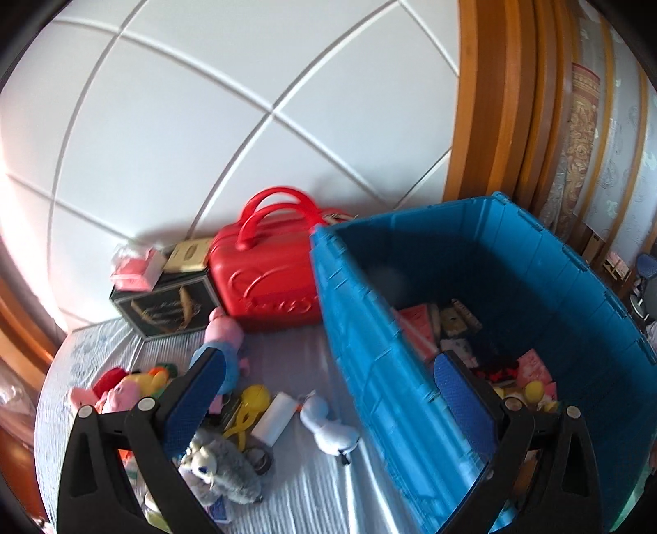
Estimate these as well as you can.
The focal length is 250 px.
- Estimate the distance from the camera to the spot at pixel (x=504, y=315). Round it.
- 18 inches
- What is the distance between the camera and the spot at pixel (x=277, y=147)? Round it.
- 19 inches
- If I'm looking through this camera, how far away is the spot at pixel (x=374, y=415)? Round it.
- 11 inches
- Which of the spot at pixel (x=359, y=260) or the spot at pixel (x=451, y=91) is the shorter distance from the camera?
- the spot at pixel (x=359, y=260)
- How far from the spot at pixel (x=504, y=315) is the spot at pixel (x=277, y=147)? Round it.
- 25 inches
